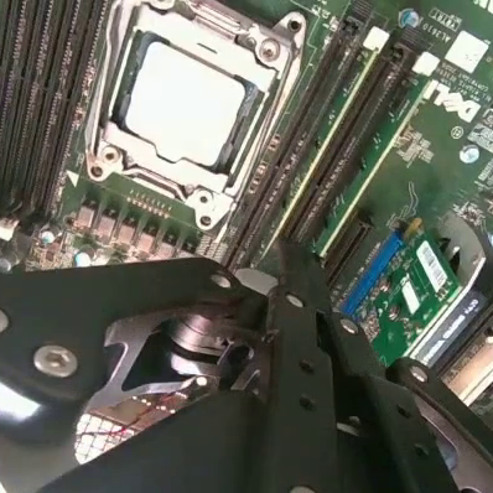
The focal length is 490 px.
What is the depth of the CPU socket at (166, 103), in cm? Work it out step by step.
Physical size ≈ 7.9 cm
Edges: (94, 89), (273, 125)
Size in the image = √((273 − 94)² + (125 − 89)²) = 183 px
Depth = focal length × physical size / size in the image = 490 × 7.9 / 183 = 21.2 cm
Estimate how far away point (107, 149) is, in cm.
21.9
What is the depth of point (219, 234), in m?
0.240
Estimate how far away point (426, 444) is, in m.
0.090
